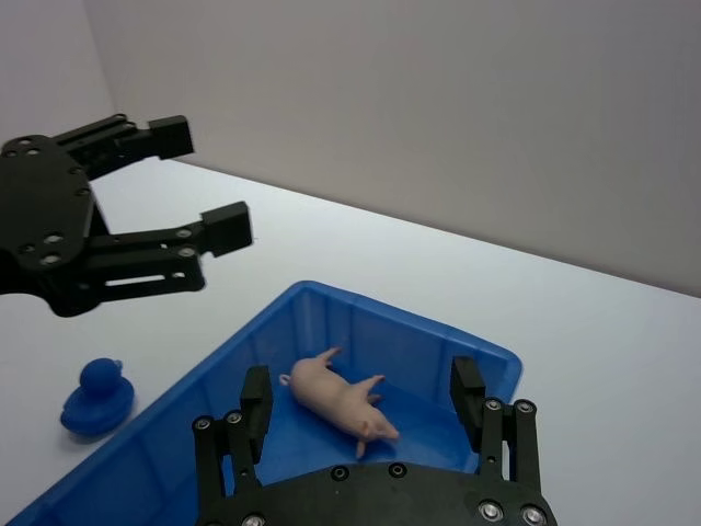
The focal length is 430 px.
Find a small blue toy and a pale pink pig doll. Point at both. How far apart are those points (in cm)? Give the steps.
Small blue toy: pixel (100, 398), depth ≈ 30.7 cm
Pale pink pig doll: pixel (341, 400), depth ≈ 30.1 cm
Gap across the image ≈ 17.3 cm
Depth gap = 30.7 - 30.1 = 0.6 cm
Total distance = √(gap across the image² + depth gap²) = √(17.3² + 0.6²) = 17.3 cm
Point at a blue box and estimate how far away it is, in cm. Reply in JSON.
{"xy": [405, 318], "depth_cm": 31.1}
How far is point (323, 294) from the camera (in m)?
0.338
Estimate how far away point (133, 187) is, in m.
0.676
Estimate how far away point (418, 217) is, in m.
0.580
